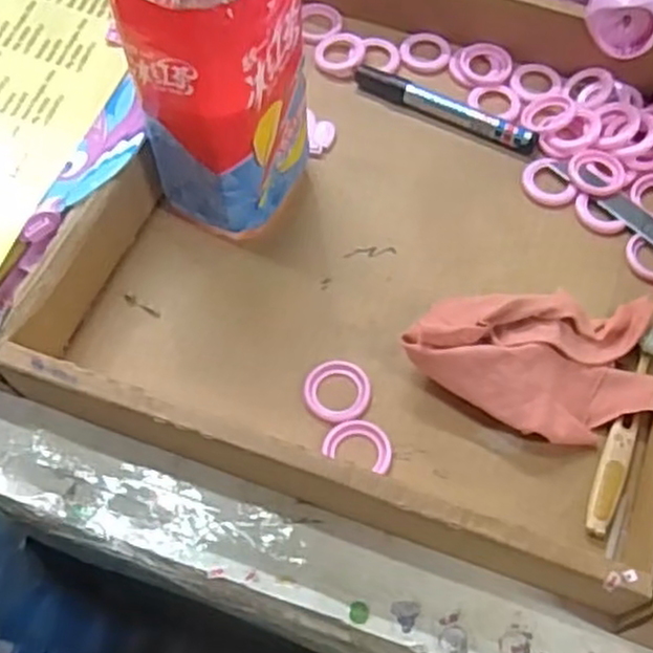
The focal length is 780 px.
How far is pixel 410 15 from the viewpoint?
575 mm

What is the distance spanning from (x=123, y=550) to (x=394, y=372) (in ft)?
0.58

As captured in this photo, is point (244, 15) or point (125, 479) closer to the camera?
point (244, 15)

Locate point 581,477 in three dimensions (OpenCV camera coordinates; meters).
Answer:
(0.141, 0.084, 0.420)

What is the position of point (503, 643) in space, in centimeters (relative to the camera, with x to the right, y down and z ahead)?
(9.0, 16.0, 38.3)

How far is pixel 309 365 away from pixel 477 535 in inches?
5.82

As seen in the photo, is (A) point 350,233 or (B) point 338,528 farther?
(A) point 350,233

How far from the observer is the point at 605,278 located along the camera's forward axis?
48.2cm

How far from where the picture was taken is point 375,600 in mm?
396

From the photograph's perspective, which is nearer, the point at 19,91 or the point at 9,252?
the point at 9,252

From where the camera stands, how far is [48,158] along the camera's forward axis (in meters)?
0.49

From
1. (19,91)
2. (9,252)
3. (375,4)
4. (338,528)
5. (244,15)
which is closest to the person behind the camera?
(244,15)

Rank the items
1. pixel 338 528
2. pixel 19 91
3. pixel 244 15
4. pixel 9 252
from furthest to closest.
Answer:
pixel 19 91 > pixel 9 252 > pixel 338 528 > pixel 244 15

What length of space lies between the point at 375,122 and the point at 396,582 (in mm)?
312

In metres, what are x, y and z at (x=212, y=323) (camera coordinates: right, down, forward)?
(-0.068, -0.001, 0.474)

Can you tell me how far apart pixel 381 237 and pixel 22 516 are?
10.37 inches

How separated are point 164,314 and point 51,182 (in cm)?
10.3

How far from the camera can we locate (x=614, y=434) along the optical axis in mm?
423

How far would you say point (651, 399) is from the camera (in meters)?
0.43

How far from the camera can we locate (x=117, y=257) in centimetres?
49.4

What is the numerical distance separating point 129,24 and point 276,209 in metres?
0.15

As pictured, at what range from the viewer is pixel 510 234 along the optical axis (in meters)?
0.50

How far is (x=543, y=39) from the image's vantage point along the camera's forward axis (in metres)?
0.56
